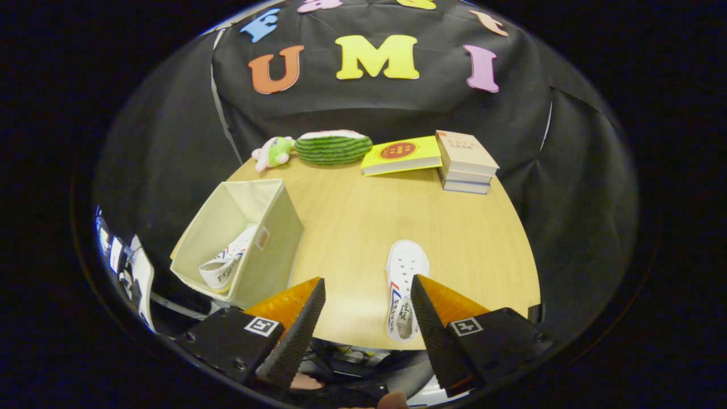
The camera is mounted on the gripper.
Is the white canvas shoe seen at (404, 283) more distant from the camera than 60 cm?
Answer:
no
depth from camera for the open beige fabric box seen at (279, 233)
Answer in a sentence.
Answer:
It's 32.6 cm away.
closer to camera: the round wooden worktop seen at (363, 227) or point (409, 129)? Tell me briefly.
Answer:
Closer: the round wooden worktop seen at (363, 227)
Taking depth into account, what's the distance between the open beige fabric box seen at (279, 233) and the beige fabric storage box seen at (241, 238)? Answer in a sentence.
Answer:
It comes to 19.3 cm.
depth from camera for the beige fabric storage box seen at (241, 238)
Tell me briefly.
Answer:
40.2 cm from the camera.
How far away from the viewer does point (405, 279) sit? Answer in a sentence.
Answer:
It's roughly 29.2 cm from the lens.
